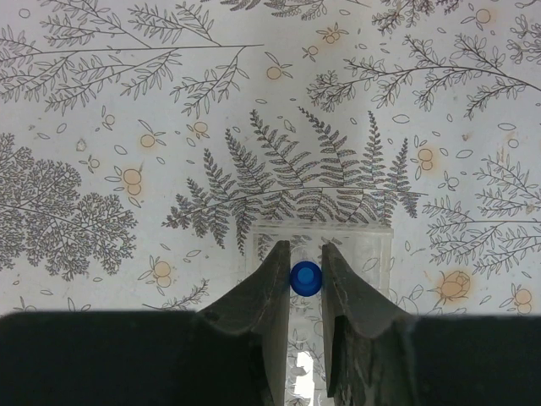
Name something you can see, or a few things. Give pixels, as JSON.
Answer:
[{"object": "clear plastic tube rack", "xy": [361, 249]}]

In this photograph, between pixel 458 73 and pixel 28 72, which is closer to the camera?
pixel 458 73

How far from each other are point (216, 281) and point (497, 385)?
213mm

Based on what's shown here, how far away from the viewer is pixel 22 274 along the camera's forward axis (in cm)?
24.2

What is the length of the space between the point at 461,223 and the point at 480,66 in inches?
3.89

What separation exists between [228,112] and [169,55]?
50 millimetres

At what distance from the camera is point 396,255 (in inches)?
8.69

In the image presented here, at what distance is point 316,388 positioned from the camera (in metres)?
0.23

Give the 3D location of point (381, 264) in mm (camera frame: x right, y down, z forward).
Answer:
(69, 38, 221)

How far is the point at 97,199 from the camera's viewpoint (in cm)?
23.7

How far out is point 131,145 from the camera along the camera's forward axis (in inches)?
9.24

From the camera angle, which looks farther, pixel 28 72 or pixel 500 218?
pixel 28 72

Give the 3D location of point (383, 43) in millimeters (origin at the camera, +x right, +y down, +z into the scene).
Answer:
(70, -98, 220)

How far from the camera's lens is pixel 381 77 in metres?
0.22

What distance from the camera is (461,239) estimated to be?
21.7 cm

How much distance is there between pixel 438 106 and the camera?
21.7cm

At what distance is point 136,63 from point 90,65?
0.094 ft

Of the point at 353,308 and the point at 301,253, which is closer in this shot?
the point at 353,308
